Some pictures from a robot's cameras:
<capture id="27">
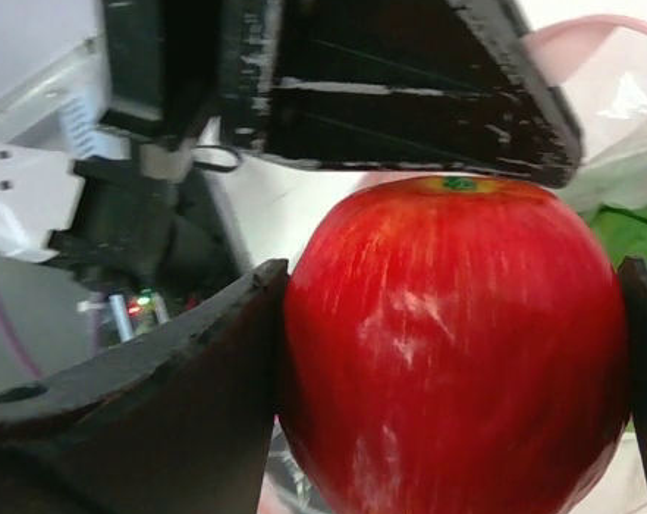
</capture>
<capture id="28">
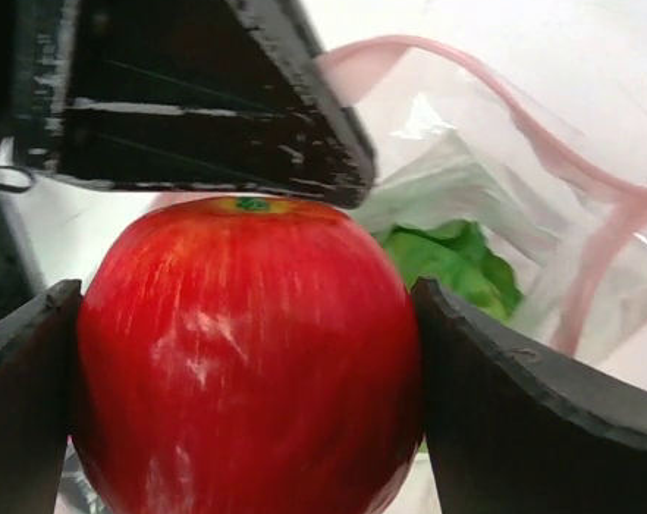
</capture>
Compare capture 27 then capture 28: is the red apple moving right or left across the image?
Left
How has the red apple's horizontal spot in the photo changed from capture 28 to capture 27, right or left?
Right
